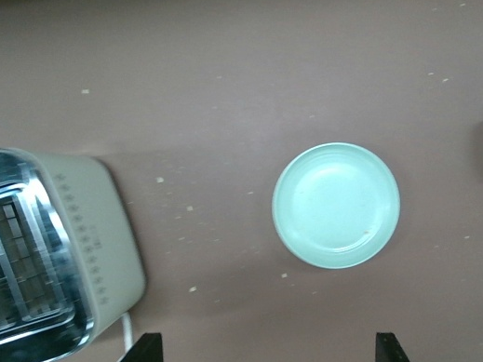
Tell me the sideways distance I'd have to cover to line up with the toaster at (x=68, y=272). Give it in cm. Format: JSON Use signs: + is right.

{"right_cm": -24.2}

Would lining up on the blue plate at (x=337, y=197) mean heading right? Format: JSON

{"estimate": true}

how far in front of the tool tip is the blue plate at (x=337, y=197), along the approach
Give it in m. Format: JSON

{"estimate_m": 0.422}

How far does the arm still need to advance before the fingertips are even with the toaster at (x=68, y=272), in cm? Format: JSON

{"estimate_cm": 23.4}

